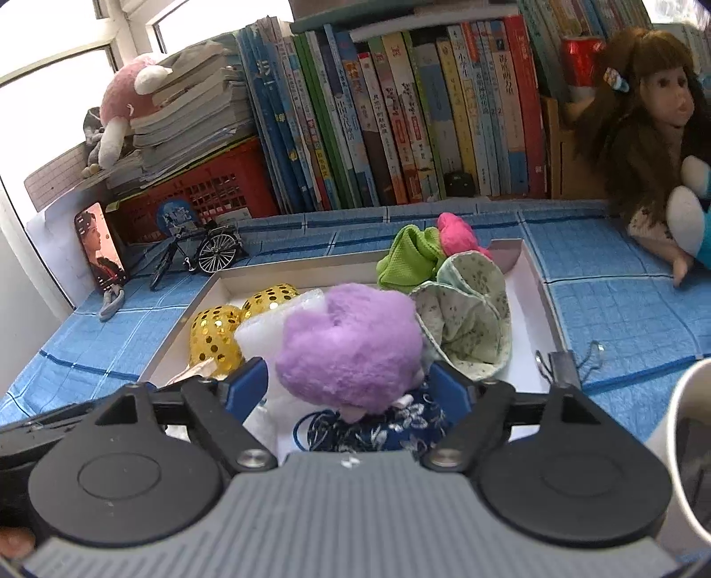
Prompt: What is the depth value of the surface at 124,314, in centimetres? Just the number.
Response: 39.2

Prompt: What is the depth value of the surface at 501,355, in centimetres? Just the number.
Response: 19.1

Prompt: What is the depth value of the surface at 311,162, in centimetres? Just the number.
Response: 41.2

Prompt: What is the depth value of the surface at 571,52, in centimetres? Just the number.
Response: 24.5

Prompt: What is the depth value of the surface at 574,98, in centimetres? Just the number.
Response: 28.0

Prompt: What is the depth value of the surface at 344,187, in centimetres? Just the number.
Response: 44.1

